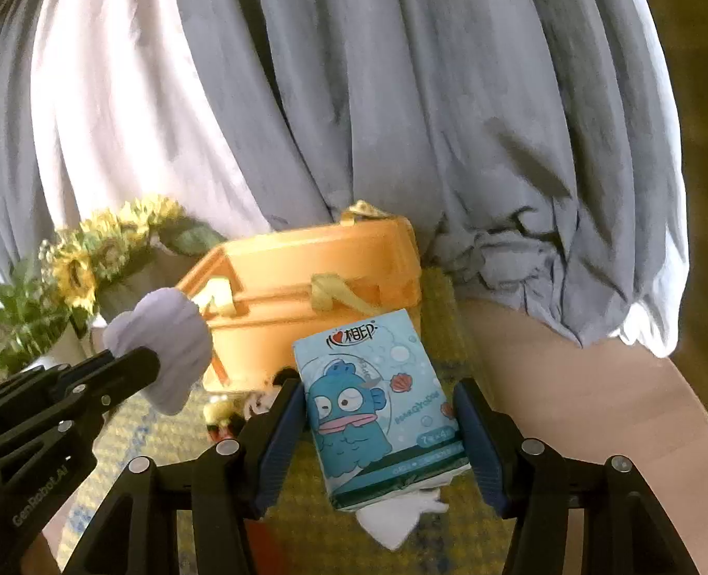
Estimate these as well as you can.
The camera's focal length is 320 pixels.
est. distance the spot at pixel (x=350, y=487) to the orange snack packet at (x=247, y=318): No orange snack packet in this image
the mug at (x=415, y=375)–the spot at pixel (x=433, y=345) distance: Not in the image
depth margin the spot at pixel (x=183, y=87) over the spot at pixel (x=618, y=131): 0.21 m
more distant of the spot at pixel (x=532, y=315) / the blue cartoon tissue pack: The spot at pixel (x=532, y=315)
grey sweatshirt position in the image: Not in frame
